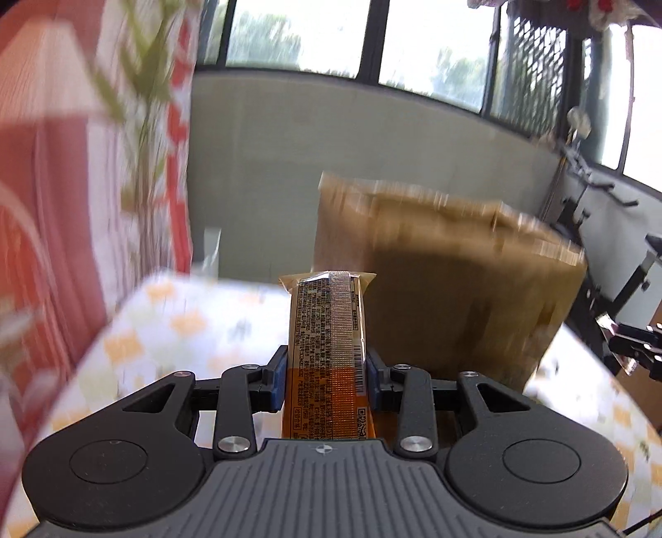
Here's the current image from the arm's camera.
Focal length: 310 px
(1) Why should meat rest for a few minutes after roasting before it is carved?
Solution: Resting helps the meat hold on to its juices, so less runs out when it is cut.
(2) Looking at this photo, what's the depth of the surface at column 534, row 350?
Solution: 32.9 cm
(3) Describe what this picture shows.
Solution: A black gripper holds a small orange and clear package above a table with a patterned cloth, with a cardboard box, a printed curtain, windows and an exercise bike behind it.
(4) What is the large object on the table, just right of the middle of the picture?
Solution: It is a brown cardboard box.
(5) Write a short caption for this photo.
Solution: Gripper holding a packaged snack
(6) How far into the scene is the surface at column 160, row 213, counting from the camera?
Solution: 60.8 cm
